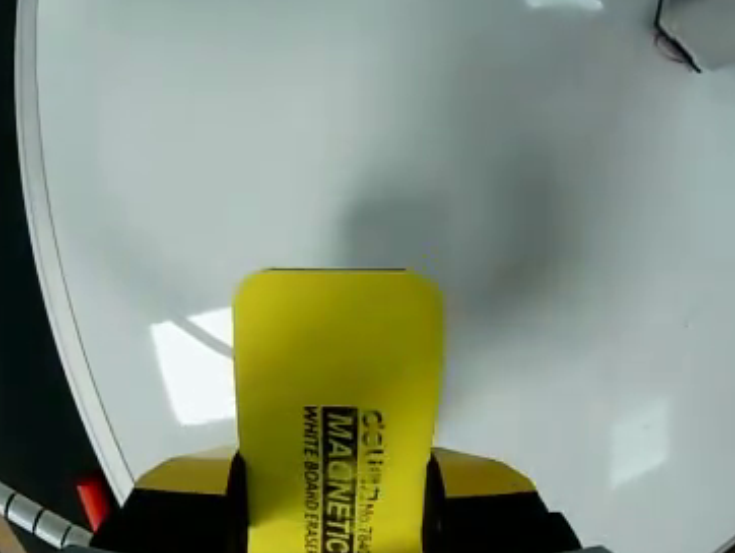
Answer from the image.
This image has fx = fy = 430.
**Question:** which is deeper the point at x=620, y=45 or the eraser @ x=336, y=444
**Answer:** The point at x=620, y=45

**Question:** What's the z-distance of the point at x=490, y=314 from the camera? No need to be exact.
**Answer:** 19 centimetres

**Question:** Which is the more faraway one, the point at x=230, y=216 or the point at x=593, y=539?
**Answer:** The point at x=593, y=539

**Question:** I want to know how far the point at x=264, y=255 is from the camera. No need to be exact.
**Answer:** 18 centimetres

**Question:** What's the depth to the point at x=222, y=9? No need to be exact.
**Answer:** 17 centimetres

